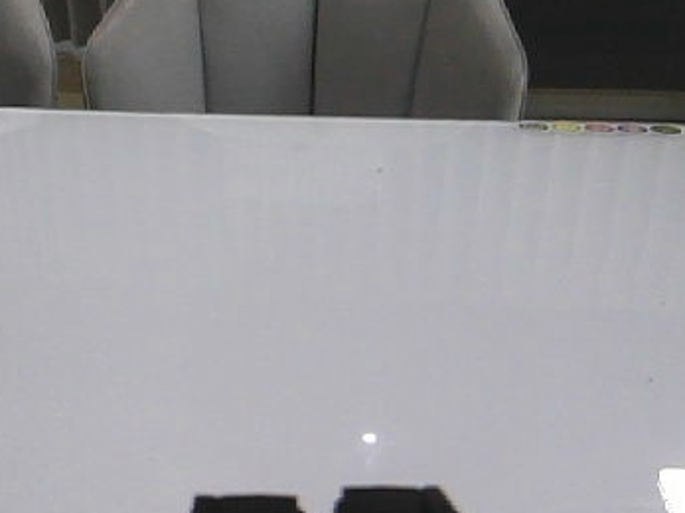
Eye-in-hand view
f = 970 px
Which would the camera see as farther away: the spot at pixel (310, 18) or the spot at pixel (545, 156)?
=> the spot at pixel (310, 18)
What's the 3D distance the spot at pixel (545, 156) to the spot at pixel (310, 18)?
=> 45 cm
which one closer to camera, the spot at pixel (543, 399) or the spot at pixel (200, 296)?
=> the spot at pixel (543, 399)
